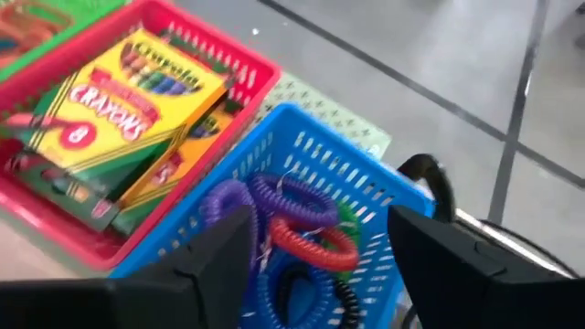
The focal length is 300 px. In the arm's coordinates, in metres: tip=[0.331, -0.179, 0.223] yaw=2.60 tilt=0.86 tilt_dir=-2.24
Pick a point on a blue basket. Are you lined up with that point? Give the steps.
Blue basket: at (302, 156)
Where the gripper would land if it went straight down: (303, 249)
Offset right in the image ≈ 0.000 m
Offset up in the image ≈ 0.063 m
Image right, in the arm's axes = (cos(yaw), sin(yaw)) = (cos(2.60), sin(2.60)) = (-0.857, 0.516)
Image up, in the arm's axes = (-sin(yaw), cos(yaw)) = (-0.516, -0.857)
Move = offset right * image right + offset up * image up = 0.000 * (-0.857, 0.516) + 0.063 * (-0.516, -0.857) = (-0.033, -0.054) m
Goal = tip + move = (0.331, -0.179) + (-0.033, -0.054) = (0.298, -0.233) m
Length of the move = sqrt((-0.033)^2 + (-0.054)^2) = 0.063 m
Lined up (within 0.02 m)? 0.063 >= 0.02, so no
